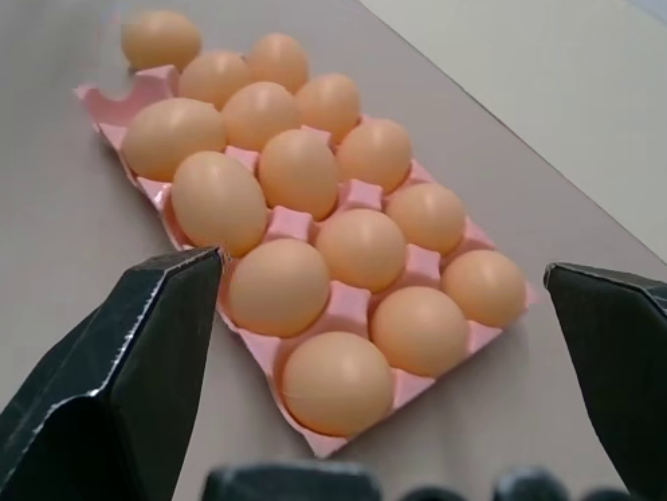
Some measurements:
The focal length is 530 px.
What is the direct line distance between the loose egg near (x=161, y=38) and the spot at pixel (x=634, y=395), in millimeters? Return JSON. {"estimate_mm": 326}
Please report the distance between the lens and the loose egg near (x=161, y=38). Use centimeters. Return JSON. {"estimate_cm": 32.3}
